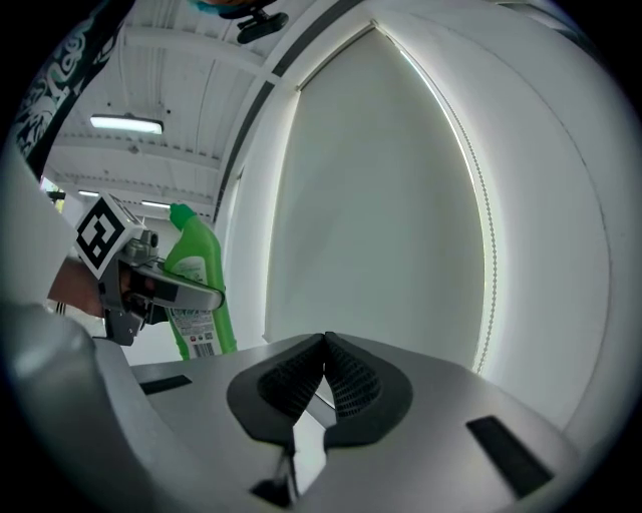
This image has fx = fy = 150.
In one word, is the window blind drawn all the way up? No
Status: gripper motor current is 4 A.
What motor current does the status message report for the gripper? 4 A
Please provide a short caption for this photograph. Wrist-camera view of a robotic workspace
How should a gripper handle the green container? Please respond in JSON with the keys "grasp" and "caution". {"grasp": "Hold it around the body with moderate force and keep it upright", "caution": "Avoid squeezing hard, as the contents may leak"}
Report the depth value at the bottle near 205,248. [centimetres] A rough figure will do. 16
